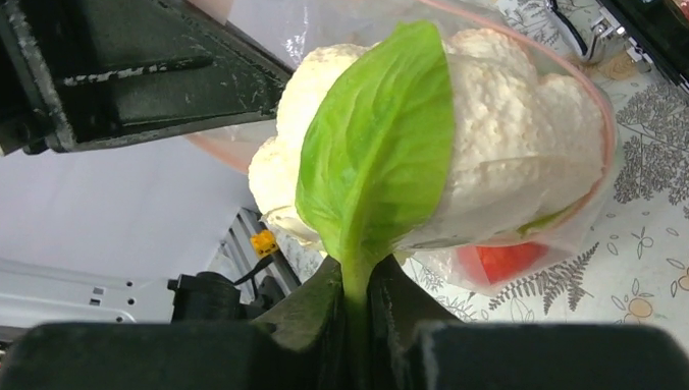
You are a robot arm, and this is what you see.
distance camera the surface at x=196, y=16
=> 148 millimeters
i need the depth for the surface at x=548, y=32
=> 391 millimeters
What is the true 3D distance from the surface at x=76, y=298 to the surface at x=20, y=281?
=> 46 millimeters
